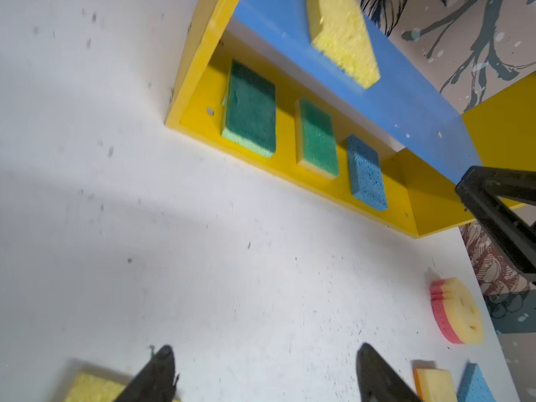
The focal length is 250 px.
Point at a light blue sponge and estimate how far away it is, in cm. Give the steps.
Location: (367, 173)
Edges: (358, 138), (371, 207)
Size in pixels = √((371 - 358)² + (207 - 138)²) = 70 px
Real size ≈ 12.5 cm
Distance = focal length × real size / size in pixels = 250 × 12.5 / 70 = 44.6 cm
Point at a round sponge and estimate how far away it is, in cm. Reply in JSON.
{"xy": [457, 312], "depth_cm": 43.7}
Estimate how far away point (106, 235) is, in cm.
20.6
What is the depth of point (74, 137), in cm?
21.8
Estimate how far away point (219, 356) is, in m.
0.22
